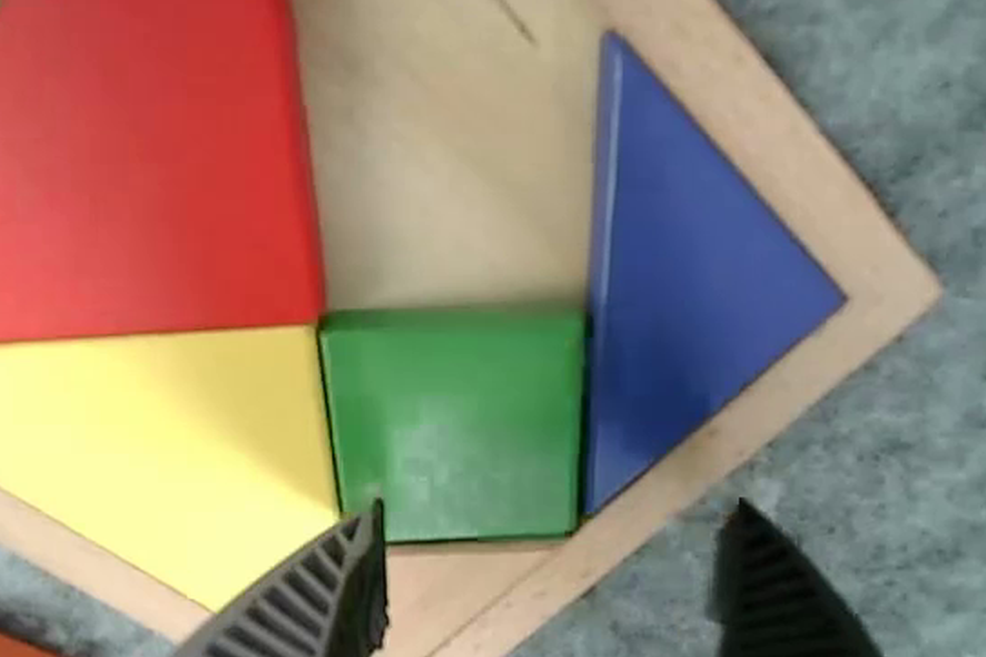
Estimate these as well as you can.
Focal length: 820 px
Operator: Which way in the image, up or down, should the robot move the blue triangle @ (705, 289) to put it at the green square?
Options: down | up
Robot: down
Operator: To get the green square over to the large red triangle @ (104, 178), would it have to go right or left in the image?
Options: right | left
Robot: left
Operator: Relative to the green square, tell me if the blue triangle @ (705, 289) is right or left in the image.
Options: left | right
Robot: right
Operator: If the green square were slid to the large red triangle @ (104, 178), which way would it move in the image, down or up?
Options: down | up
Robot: up
